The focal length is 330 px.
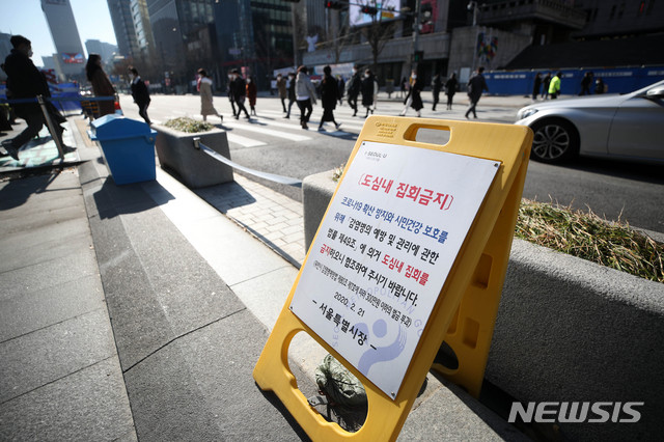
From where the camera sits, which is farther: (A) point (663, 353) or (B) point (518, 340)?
(B) point (518, 340)

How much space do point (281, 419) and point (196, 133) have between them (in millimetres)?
5019

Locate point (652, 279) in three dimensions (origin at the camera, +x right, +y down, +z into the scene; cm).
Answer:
(146, 27, 149)

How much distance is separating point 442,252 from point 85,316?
106 inches

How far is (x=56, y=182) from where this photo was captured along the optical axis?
19.6ft

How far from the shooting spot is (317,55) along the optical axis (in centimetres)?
5247

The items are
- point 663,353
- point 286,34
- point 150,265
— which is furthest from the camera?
point 286,34

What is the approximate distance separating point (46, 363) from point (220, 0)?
82115 mm

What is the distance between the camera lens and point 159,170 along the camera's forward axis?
6000 millimetres

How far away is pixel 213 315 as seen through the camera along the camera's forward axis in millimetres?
2391

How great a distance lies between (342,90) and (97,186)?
2183 centimetres

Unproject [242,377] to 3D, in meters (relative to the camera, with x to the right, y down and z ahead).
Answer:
(-0.53, 0.92, 1.92)

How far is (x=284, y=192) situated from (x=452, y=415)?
451 centimetres

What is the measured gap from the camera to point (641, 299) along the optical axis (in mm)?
1241

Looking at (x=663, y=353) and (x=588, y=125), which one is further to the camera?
(x=588, y=125)

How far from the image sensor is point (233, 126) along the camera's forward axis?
12805 mm

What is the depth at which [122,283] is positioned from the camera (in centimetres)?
277

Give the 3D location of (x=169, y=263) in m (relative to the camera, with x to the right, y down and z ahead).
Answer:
(-1.52, 0.39, 3.05)

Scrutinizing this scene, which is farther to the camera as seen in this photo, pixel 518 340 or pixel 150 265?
pixel 150 265

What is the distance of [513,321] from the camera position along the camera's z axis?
1667 millimetres

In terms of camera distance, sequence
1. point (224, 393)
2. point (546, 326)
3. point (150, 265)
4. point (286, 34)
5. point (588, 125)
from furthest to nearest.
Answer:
point (286, 34) → point (588, 125) → point (150, 265) → point (224, 393) → point (546, 326)

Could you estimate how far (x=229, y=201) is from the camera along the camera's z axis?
16.6ft

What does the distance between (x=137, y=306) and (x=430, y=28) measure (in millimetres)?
45759
